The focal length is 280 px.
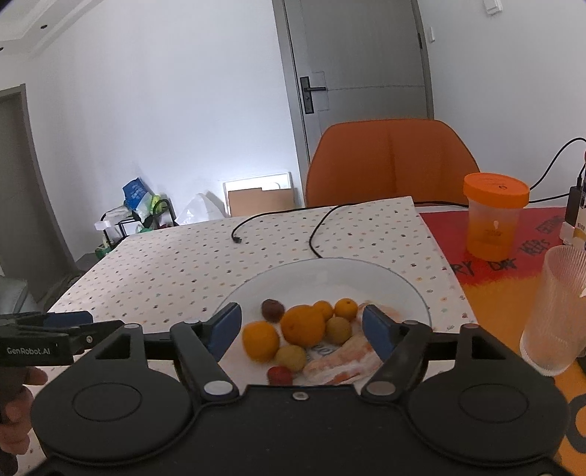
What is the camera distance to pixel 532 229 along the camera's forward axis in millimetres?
361

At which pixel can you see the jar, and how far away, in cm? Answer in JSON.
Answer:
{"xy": [494, 215], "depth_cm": 29.0}

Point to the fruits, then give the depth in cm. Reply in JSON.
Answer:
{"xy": [304, 326], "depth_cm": 23.6}

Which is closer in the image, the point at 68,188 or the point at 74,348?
the point at 74,348

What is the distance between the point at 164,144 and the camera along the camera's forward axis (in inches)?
69.05

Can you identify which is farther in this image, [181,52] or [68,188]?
[68,188]

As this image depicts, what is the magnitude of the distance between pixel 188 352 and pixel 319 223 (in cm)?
42.8

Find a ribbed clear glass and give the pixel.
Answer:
[555,308]

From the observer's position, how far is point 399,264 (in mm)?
354

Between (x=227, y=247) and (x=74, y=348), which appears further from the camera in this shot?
(x=227, y=247)

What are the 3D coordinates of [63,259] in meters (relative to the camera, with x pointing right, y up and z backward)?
(-2.319, -0.203, -2.074)

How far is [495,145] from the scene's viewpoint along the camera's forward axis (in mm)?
848

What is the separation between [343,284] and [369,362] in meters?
0.114

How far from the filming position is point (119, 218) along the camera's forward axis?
6.054ft

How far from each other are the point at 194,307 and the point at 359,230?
28.6 cm

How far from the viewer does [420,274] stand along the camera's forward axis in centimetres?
32.4

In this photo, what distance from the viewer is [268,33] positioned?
1352 mm

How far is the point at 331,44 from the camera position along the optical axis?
1338mm

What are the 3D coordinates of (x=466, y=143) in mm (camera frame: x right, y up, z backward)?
(846, 469, -1105)

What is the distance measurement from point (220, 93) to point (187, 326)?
181.0cm
